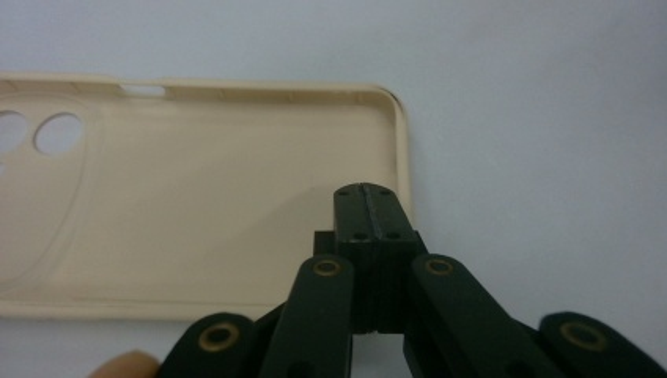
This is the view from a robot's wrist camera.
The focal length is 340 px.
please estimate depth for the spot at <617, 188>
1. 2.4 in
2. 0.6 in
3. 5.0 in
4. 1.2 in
3
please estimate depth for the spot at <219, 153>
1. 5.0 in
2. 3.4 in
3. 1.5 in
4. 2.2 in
1
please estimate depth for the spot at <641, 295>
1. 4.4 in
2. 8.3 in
1
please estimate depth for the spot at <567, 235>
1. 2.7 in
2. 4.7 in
2
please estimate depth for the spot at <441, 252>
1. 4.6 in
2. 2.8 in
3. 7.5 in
1
